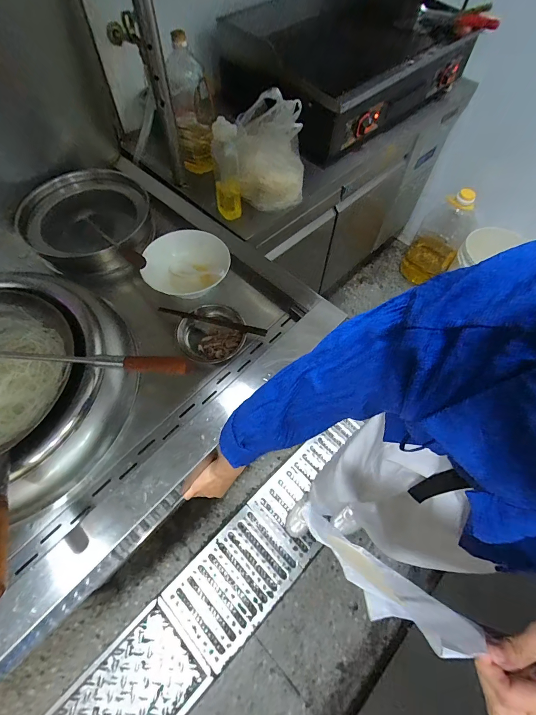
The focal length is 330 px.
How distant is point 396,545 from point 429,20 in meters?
1.551

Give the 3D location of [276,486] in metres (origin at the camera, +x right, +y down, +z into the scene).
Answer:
(0.034, 0.490, 1.266)

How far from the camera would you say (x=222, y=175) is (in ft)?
2.530

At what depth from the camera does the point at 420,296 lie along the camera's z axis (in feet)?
0.728

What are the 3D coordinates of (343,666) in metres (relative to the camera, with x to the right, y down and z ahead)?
(0.233, 0.950, 1.021)

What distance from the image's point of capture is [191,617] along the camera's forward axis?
1.086 metres

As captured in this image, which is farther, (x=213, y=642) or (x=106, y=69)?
(x=213, y=642)

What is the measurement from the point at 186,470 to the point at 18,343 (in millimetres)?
418

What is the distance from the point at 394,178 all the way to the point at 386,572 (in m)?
1.436

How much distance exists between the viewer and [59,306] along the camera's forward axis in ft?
2.153

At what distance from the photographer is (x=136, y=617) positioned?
1.085 meters

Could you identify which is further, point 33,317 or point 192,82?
point 192,82

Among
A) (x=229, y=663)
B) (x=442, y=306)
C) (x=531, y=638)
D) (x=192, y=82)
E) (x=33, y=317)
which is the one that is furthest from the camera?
(x=229, y=663)

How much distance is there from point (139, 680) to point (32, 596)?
32.93 inches

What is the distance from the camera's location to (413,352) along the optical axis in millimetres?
221

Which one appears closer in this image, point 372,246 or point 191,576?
point 191,576

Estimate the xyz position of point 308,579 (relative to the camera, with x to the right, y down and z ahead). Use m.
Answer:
(0.138, 0.755, 1.130)

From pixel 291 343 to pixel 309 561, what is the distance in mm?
875

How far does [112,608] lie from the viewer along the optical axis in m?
1.091

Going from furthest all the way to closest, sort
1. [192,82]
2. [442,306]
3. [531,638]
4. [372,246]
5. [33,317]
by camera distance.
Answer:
[372,246] > [192,82] > [33,317] > [531,638] > [442,306]

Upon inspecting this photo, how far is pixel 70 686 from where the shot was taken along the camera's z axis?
99.8 cm

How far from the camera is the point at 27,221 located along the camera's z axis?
0.780 meters

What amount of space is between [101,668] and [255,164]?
1506 mm
